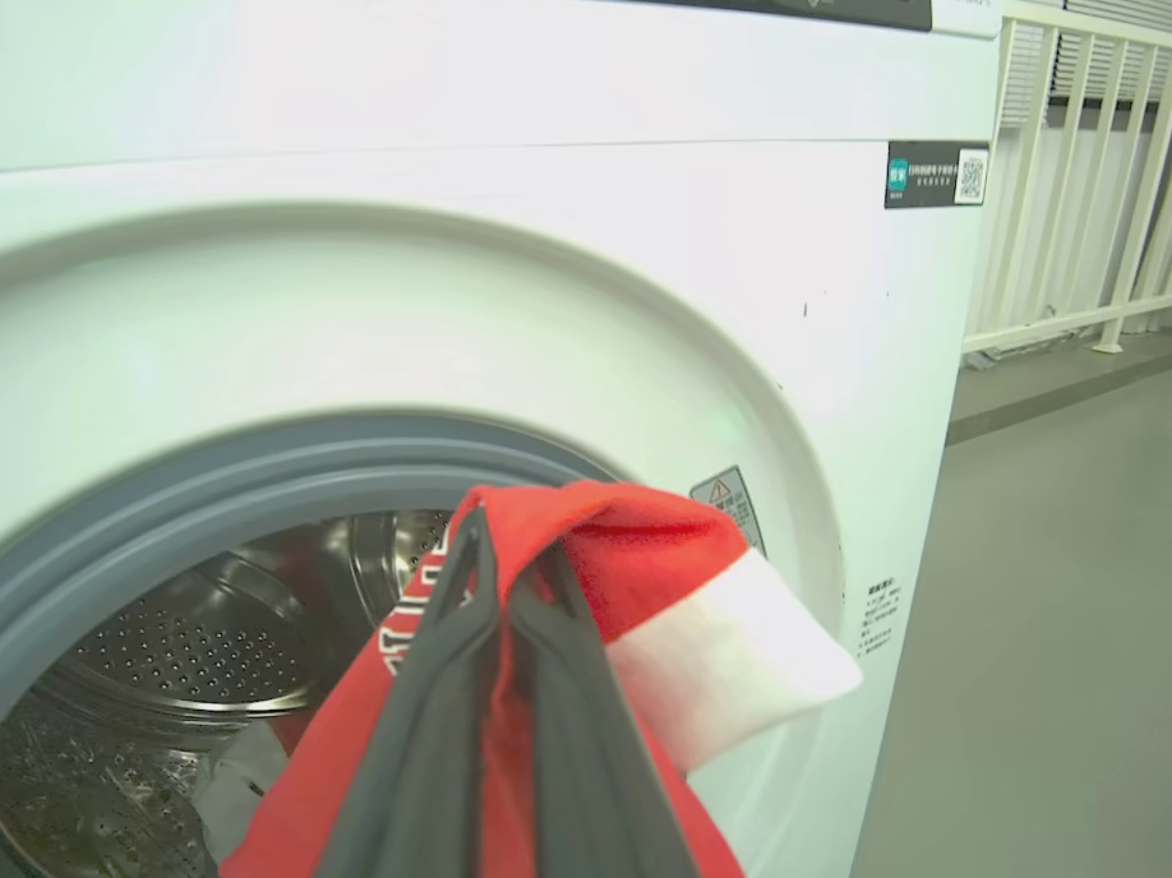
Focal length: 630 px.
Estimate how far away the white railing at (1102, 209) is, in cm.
137.6
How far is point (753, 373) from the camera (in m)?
0.232
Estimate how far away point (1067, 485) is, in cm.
124.5
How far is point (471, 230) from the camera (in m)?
0.174
